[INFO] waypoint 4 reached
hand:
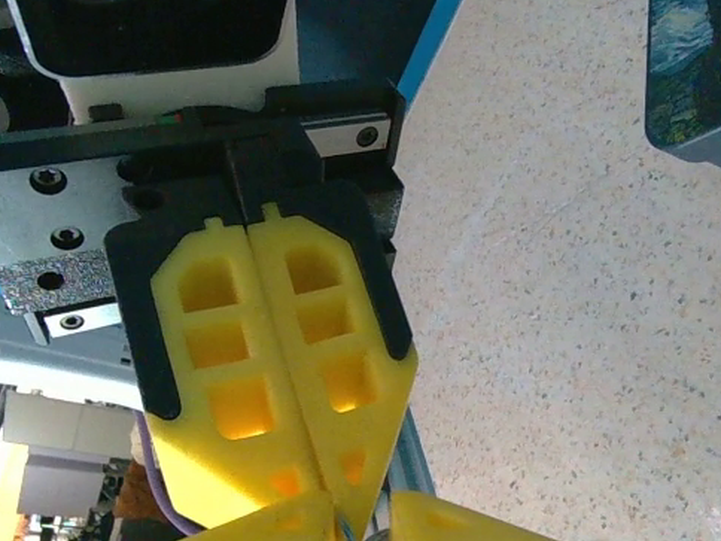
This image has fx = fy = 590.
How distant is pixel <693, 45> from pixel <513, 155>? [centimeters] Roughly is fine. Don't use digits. Twenty-two centimetres
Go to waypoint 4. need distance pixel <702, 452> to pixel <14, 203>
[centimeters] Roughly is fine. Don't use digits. Twenty-five centimetres
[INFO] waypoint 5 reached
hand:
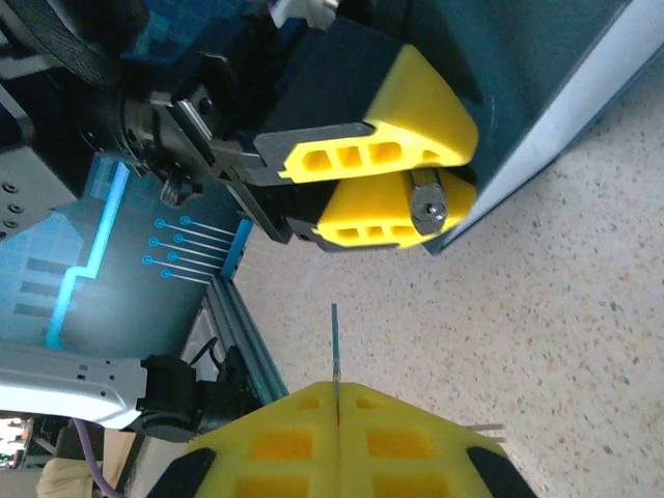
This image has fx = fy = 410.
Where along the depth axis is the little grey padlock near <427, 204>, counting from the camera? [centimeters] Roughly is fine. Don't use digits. Fourteen centimetres
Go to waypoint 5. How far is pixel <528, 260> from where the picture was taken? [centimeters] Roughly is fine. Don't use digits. Twenty-seven centimetres
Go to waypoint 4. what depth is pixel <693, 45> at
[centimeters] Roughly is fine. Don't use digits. Nineteen centimetres
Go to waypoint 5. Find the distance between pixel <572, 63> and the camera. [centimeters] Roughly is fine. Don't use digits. Eleven centimetres
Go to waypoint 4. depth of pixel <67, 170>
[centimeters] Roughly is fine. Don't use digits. Eleven centimetres
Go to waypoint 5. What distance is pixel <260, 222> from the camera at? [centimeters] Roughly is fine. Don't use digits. Eighteen centimetres
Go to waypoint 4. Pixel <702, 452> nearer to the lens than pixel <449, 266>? Yep
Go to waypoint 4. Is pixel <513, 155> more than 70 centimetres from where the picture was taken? Nope
